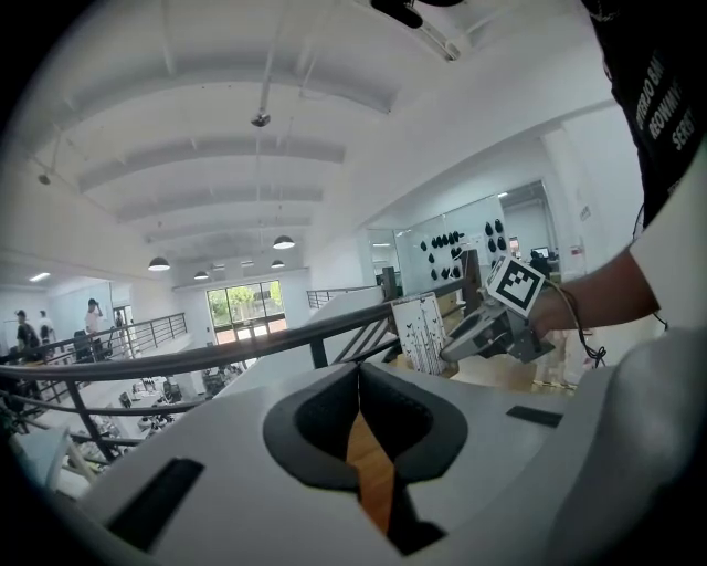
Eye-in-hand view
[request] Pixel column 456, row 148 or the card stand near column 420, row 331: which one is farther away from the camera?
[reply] pixel column 456, row 148
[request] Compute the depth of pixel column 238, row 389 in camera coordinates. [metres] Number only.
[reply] 1.64
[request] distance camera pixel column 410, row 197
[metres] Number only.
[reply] 2.15
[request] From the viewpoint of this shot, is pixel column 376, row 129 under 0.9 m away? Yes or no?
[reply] No.
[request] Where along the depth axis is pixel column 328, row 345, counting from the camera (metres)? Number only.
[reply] 2.18
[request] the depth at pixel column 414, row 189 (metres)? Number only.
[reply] 1.92
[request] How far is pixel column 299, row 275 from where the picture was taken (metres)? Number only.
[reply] 5.97
